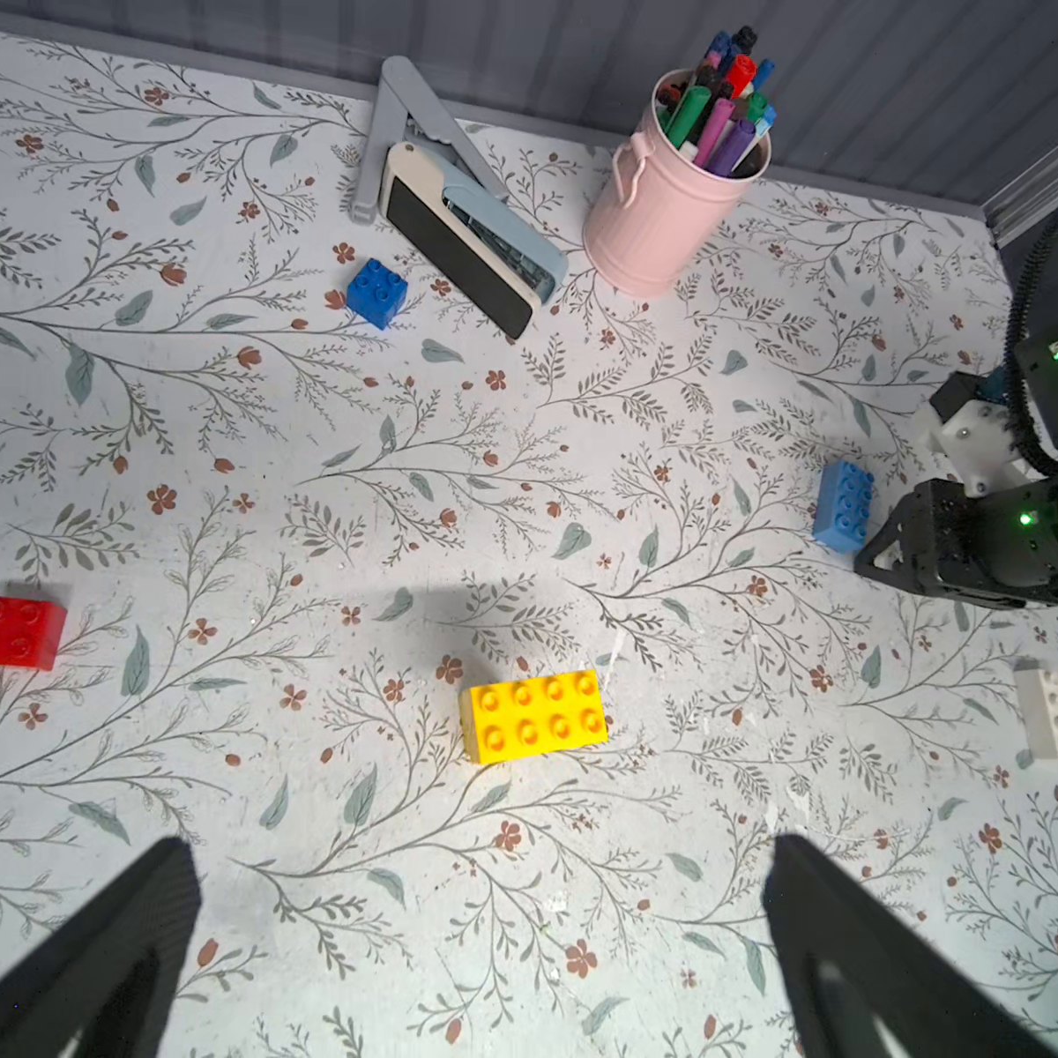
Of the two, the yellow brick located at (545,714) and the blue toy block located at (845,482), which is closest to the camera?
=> the yellow brick
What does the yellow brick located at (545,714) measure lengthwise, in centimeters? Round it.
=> 7cm
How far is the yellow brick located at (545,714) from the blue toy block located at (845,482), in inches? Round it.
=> 14in
